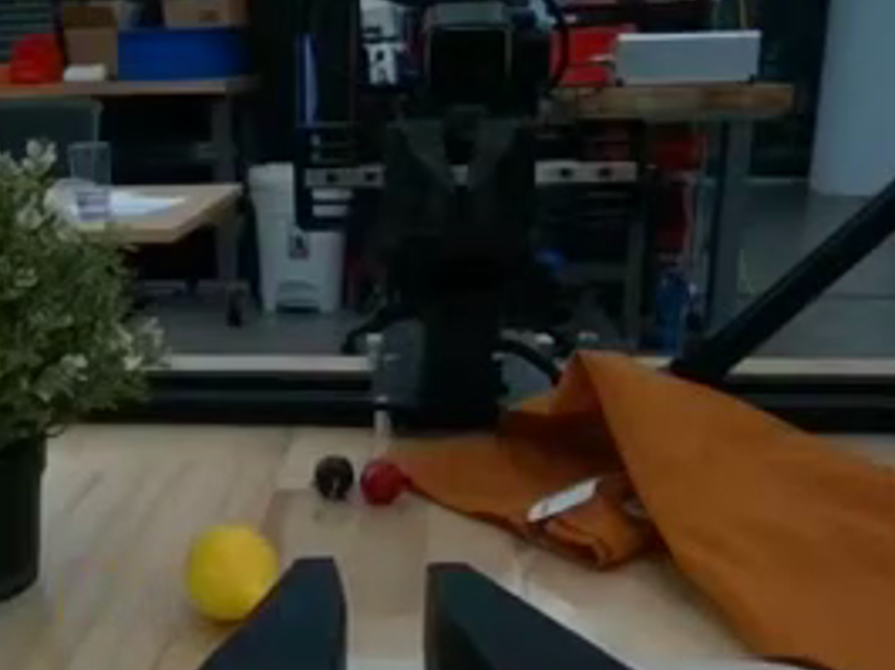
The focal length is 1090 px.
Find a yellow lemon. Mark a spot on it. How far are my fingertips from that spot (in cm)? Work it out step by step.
Where the fingertips would meet: at (388, 625), depth: about 11.0 cm
Yellow lemon: at (230, 574), depth: about 49.4 cm
Ahead = object depth - fingertip depth = 49.4 - 11.0 = 38.4 cm
Right of the fingertips: about -3.6 cm
Down from the fingertips: about 4.4 cm
Distance = sqrt(ahead^2 + right^2 + down^2) = sqrt(38.4^2 + (-3.6)^2 + 4.4^2) = 38.8 cm
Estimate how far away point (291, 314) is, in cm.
513.2
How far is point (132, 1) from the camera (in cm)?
517.7
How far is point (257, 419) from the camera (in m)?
0.793
